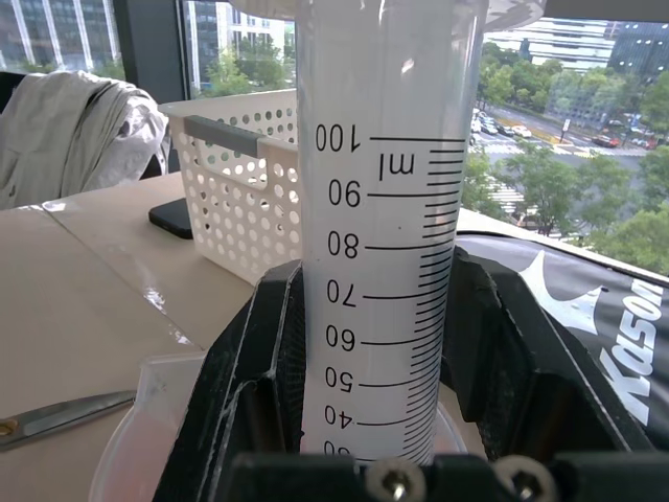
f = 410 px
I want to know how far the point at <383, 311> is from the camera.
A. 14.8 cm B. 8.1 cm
B. 8.1 cm
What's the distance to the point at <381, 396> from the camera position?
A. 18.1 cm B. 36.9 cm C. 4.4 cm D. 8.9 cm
D. 8.9 cm
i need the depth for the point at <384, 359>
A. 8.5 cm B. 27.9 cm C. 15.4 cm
A. 8.5 cm
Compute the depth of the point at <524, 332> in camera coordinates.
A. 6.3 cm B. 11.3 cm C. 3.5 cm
A. 6.3 cm
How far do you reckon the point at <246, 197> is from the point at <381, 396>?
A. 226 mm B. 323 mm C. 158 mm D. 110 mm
A. 226 mm
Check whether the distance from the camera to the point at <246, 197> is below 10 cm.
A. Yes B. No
B. No
